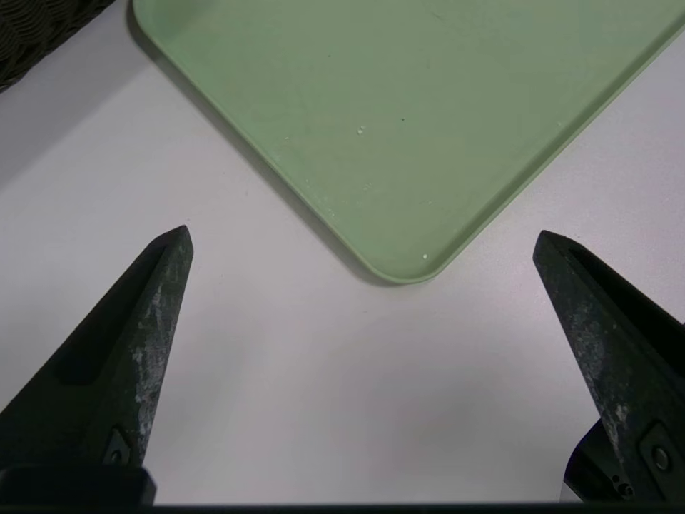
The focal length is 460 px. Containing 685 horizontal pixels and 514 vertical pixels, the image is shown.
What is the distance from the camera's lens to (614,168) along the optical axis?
32.2 cm

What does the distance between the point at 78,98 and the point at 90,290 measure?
123 mm

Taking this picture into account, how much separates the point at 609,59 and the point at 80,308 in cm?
39.2

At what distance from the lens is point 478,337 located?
0.296 m

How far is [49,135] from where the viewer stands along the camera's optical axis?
281mm

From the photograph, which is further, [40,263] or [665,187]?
[665,187]

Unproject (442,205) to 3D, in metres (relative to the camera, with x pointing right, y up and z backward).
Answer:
(0.065, 0.034, -0.303)

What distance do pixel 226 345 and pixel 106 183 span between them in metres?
0.126

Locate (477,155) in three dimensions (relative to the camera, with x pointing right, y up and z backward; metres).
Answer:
(0.090, 0.068, -0.310)

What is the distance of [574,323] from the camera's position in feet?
0.351

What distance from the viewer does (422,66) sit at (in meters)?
0.314

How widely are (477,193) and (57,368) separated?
27.6cm

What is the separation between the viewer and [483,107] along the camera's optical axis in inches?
12.42

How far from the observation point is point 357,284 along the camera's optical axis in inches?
11.47

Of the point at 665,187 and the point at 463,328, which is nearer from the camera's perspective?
the point at 463,328

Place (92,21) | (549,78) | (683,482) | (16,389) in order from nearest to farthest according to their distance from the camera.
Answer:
(683,482) < (16,389) < (92,21) < (549,78)

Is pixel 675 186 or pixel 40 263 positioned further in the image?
pixel 675 186

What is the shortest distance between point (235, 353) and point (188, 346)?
2.9 centimetres

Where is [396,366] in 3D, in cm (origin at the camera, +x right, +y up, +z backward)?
(3.3, -6.8, -28.7)

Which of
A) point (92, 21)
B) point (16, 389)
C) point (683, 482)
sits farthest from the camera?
point (92, 21)

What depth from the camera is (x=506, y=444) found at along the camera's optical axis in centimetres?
28.9

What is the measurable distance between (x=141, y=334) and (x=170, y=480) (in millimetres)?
220

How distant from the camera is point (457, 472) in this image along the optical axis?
28.3cm
